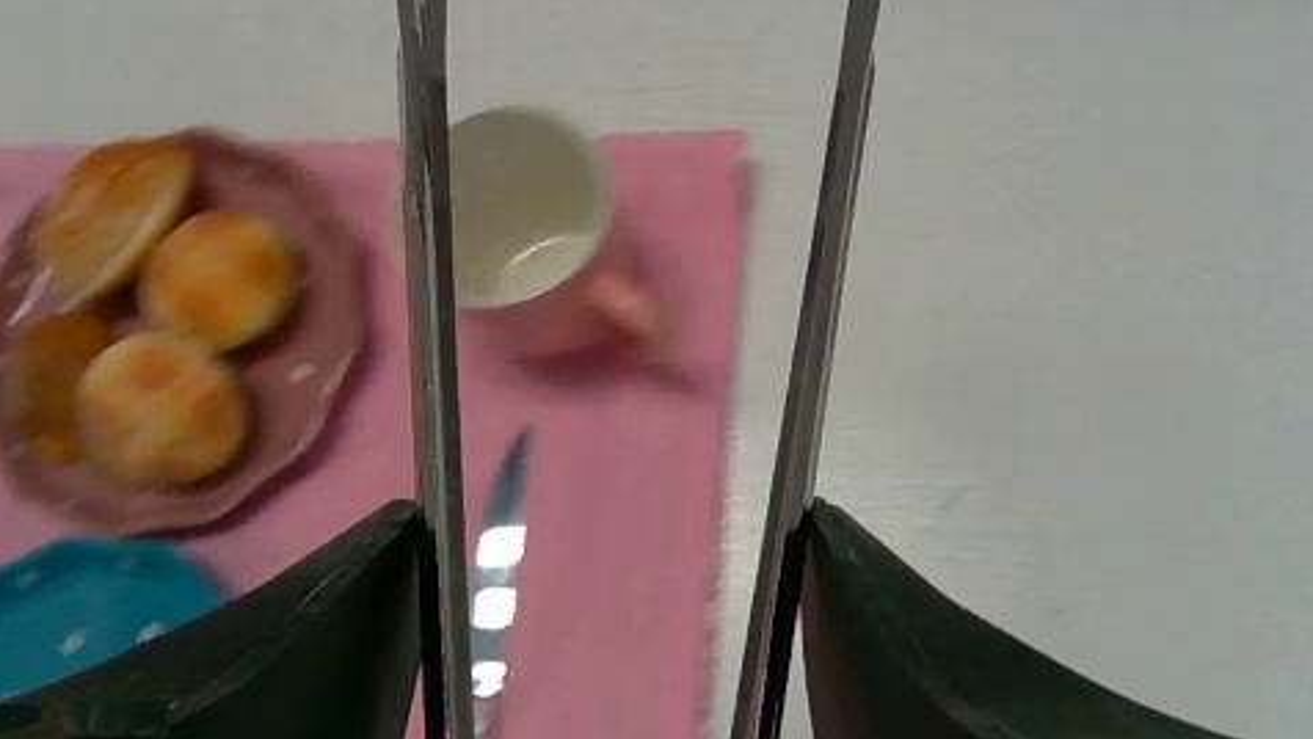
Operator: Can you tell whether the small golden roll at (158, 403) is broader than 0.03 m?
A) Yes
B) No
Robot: A) Yes
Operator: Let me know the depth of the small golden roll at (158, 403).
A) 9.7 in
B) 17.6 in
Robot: B) 17.6 in
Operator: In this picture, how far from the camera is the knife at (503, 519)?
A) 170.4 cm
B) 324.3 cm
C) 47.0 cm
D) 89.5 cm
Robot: C) 47.0 cm
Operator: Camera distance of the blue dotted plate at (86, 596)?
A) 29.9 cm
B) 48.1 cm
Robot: B) 48.1 cm
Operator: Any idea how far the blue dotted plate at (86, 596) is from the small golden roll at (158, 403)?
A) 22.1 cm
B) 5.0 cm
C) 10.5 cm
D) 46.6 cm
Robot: C) 10.5 cm
